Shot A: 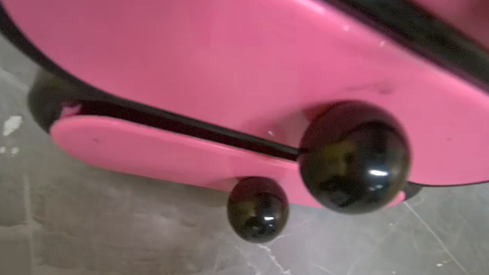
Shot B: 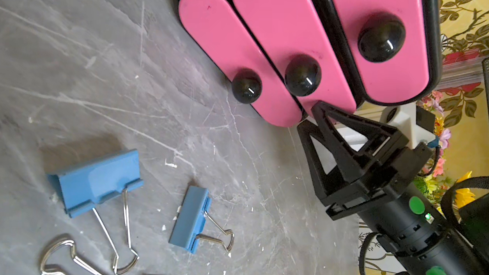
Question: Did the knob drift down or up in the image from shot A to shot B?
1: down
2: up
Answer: 2

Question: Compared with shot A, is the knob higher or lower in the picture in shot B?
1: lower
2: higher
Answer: 2

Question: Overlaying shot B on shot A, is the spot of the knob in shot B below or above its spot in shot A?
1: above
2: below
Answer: 1

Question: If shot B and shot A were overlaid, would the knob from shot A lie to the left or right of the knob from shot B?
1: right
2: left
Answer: 2

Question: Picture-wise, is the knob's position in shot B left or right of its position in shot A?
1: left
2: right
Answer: 2

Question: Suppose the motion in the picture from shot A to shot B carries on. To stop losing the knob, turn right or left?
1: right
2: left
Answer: 1

